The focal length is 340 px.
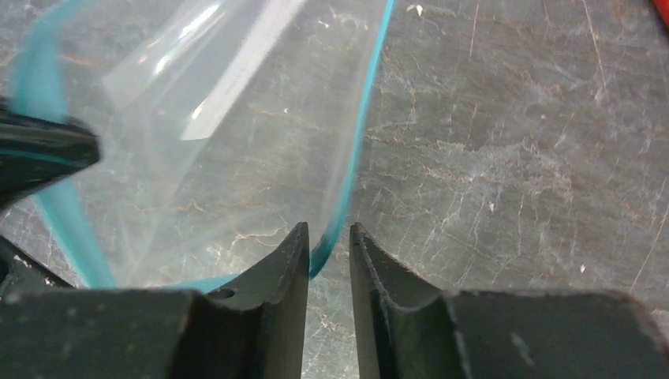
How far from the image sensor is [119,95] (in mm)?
287

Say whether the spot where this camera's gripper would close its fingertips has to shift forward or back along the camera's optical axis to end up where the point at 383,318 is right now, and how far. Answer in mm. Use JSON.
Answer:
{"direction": "back", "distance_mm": 85}

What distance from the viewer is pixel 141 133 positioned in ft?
0.925

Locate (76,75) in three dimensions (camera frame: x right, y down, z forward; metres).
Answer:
(-0.223, -0.100, 0.294)

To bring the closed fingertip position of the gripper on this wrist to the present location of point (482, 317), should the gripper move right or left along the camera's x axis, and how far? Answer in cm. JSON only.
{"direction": "right", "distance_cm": 1.6}

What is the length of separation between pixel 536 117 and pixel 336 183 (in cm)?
15.3

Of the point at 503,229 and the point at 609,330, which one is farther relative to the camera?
the point at 503,229

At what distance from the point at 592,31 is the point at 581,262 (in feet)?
0.546

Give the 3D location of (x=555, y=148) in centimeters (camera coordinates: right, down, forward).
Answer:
(15.9, -3.0, 24.2)

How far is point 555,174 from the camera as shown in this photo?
0.240 meters

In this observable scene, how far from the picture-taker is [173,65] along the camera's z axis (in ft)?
0.929

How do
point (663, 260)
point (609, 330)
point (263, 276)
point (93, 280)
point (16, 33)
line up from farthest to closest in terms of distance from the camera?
1. point (16, 33)
2. point (93, 280)
3. point (663, 260)
4. point (263, 276)
5. point (609, 330)

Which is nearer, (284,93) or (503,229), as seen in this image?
(503,229)

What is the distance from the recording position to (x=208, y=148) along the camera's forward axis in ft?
0.898

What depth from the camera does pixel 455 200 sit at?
24.7 centimetres

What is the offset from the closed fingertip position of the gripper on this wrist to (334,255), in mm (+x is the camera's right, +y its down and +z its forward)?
(3, 32, 106)

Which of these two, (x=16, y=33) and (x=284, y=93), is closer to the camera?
(x=284, y=93)

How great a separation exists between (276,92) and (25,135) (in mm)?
188

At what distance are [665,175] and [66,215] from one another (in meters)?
0.456

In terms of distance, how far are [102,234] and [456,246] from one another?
11.05 inches

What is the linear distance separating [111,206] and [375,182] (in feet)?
0.711

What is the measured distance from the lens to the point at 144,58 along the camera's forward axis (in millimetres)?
287

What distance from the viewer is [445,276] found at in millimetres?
244

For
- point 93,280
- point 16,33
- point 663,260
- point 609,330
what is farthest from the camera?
point 16,33

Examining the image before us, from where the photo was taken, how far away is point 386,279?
3.34 inches

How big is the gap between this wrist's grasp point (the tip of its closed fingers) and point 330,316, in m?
0.127

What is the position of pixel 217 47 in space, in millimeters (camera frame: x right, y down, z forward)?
(-95, -118, 280)
